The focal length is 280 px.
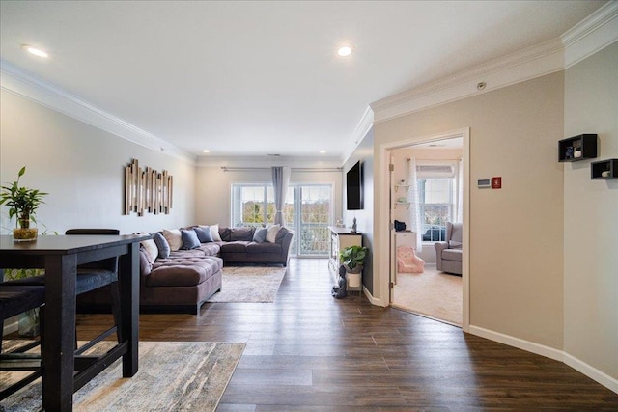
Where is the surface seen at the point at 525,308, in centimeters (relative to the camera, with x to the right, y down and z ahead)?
(196, 93, 254)

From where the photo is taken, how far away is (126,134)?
184 inches

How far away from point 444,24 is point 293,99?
1.93 m

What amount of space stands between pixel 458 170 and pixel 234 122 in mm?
4993

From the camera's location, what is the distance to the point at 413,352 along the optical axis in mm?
2482

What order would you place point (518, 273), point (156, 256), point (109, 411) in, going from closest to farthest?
1. point (109, 411)
2. point (518, 273)
3. point (156, 256)

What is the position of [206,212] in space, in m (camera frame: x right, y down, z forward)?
(-2.76, 0.18, 7.54)

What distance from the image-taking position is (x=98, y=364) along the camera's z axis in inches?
68.2

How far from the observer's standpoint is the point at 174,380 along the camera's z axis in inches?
81.2

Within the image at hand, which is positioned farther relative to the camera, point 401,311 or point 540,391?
point 401,311

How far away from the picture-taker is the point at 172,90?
335 cm

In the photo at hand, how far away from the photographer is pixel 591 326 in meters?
2.14

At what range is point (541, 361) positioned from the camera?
235cm

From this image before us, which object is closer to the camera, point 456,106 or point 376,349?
point 376,349

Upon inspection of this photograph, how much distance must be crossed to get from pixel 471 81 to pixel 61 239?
12.4 ft

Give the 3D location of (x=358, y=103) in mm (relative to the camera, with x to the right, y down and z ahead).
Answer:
(663, -1364, 3746)

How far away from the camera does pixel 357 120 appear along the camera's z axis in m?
4.45

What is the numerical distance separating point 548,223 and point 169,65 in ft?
12.5

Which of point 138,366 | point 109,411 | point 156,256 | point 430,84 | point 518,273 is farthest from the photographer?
point 156,256

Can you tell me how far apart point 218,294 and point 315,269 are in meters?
2.38

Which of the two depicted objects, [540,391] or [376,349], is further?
[376,349]

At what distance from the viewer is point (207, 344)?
2605 mm

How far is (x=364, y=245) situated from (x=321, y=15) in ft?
10.5
